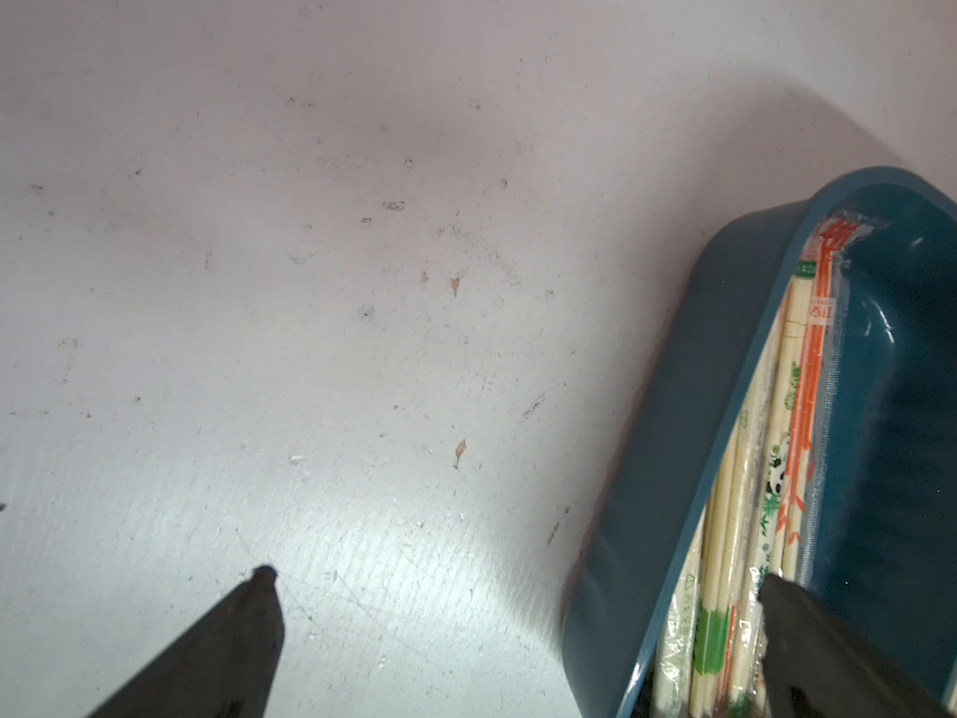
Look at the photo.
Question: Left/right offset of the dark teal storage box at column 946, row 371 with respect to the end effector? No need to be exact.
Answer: right by 22 cm

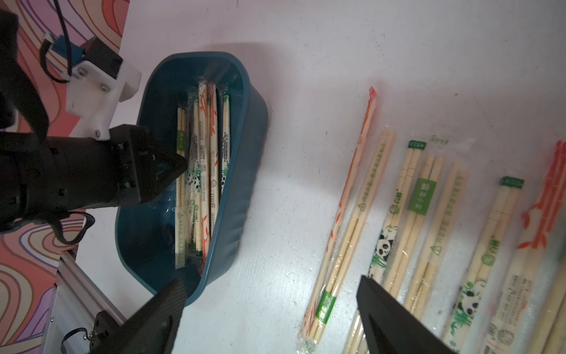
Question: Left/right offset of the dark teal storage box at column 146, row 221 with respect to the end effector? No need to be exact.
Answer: left by 19 cm

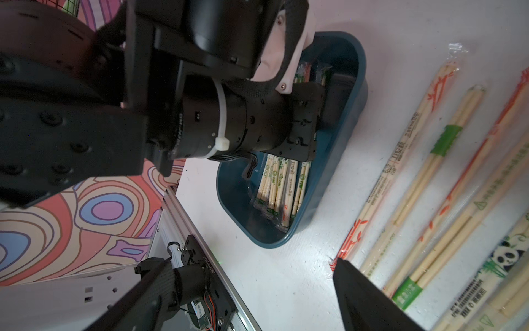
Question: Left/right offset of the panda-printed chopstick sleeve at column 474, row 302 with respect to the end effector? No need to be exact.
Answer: right by 17 cm

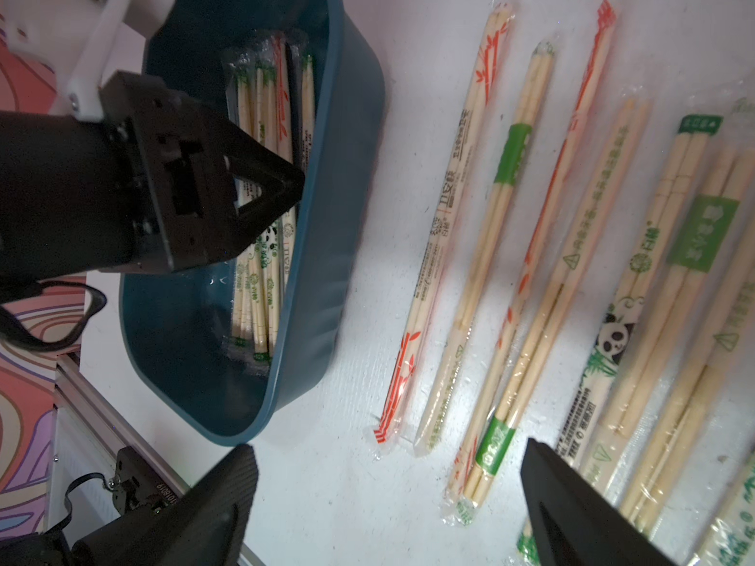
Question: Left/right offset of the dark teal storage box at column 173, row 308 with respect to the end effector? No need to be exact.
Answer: left by 18 cm

